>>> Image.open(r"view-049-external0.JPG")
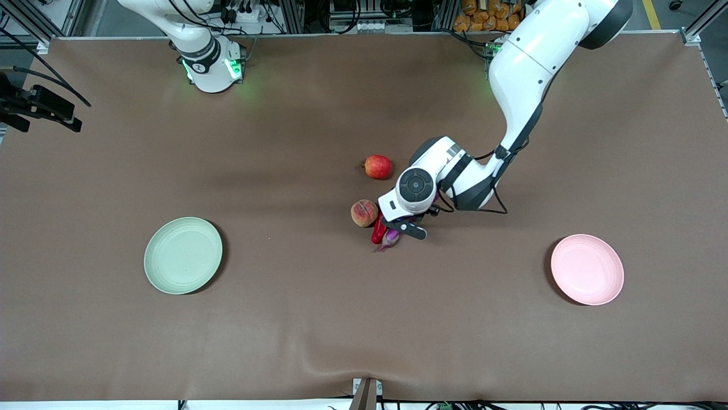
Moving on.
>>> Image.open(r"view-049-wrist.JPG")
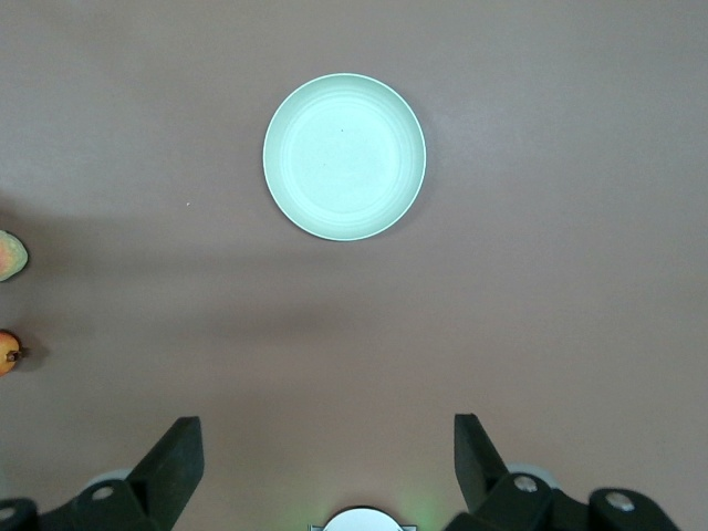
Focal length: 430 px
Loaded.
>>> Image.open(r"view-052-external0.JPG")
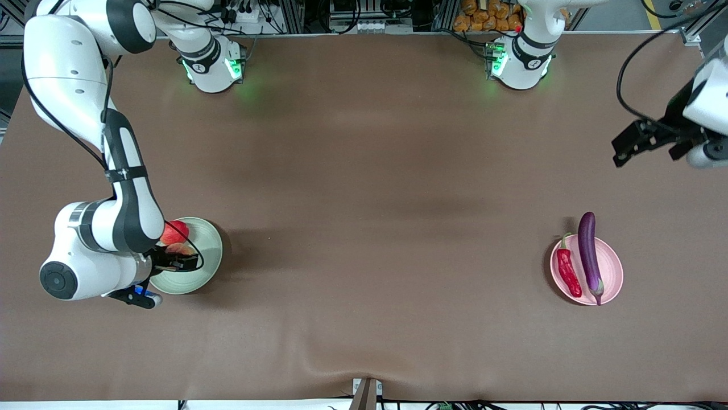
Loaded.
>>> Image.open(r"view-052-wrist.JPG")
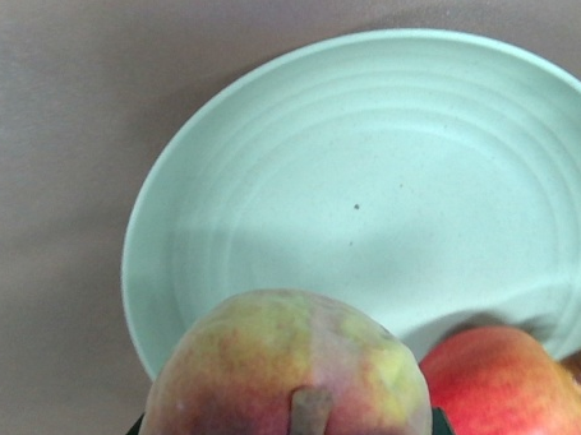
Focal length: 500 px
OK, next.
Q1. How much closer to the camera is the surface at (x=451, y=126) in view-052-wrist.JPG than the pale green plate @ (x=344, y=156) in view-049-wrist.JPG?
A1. 41.1 cm.

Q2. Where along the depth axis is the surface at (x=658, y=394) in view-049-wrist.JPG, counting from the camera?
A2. Around 66.1 cm.

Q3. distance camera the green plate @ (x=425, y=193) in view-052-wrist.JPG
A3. Around 20.9 cm.

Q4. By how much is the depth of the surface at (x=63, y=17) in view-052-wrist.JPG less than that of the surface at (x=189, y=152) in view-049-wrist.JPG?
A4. 42.2 cm.

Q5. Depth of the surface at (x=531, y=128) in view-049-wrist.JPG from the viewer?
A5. Around 59.5 cm.

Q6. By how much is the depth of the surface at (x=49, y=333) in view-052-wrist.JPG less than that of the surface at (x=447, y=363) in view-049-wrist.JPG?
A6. 40.6 cm.

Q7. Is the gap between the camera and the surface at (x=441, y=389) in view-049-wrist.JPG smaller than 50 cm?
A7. Nope.

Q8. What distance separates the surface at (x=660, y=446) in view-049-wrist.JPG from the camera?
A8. Around 67.7 cm.

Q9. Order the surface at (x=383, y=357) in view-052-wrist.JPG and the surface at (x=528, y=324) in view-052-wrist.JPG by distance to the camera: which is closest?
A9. The surface at (x=383, y=357) in view-052-wrist.JPG.

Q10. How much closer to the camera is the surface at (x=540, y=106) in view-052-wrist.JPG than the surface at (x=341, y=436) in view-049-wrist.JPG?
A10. 50.8 cm.

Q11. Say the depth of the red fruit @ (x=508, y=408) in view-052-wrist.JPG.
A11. Around 18.3 cm.

